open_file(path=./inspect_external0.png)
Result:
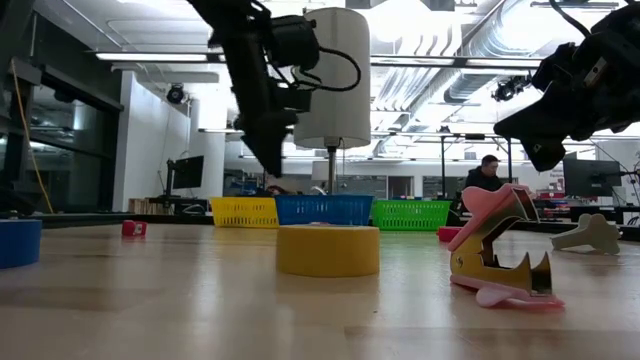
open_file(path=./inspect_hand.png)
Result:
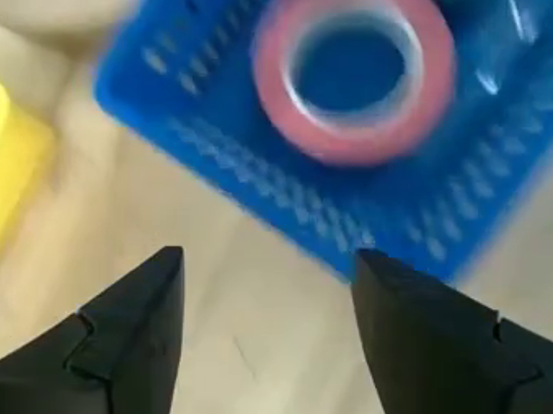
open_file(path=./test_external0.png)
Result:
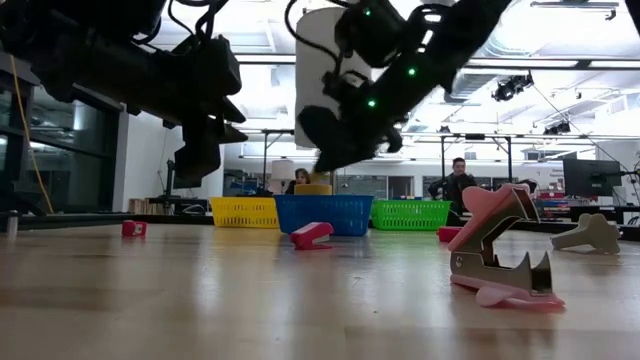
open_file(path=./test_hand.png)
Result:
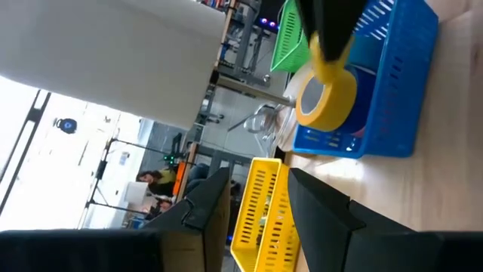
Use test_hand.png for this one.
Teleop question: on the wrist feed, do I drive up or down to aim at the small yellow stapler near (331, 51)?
up
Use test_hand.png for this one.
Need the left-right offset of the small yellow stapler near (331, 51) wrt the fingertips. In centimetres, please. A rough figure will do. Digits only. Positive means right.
5
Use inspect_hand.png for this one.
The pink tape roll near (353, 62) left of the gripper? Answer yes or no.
No.
